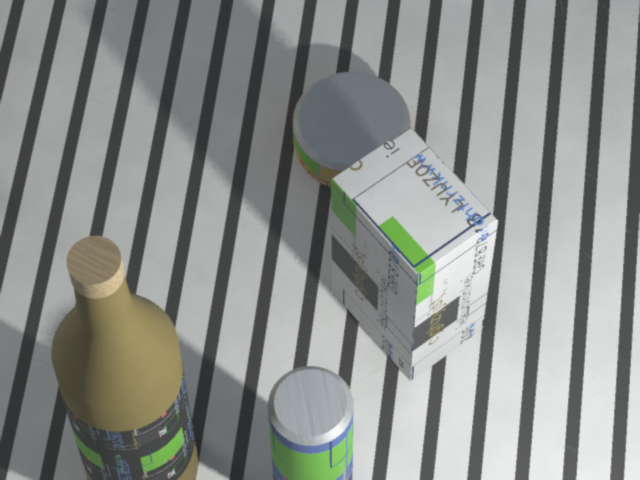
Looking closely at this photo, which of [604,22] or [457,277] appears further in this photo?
[604,22]

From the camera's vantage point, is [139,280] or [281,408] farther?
[139,280]

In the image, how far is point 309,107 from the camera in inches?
56.78

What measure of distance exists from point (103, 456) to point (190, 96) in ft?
1.140

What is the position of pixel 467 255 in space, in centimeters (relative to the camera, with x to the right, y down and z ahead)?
(9.4, 1.0, 126.6)

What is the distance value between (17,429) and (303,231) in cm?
24.8

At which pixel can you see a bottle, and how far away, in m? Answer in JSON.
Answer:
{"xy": [121, 375], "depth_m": 1.154}

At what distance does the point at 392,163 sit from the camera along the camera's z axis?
127.4cm

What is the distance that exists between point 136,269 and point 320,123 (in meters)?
0.169

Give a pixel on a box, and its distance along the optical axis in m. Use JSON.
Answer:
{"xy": [410, 251], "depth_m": 1.244}

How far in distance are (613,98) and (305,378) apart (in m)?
0.389

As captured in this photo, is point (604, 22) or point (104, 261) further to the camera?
point (604, 22)

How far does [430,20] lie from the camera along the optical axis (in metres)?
1.519

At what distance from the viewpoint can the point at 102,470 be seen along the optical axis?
1.268m

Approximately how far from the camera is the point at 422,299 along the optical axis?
4.172ft

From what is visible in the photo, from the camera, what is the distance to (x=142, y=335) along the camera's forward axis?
3.771ft

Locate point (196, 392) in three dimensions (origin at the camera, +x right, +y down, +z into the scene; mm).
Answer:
(-85, 105, 1375)

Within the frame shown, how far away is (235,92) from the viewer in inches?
58.66

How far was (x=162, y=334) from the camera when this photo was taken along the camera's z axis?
117.0 centimetres
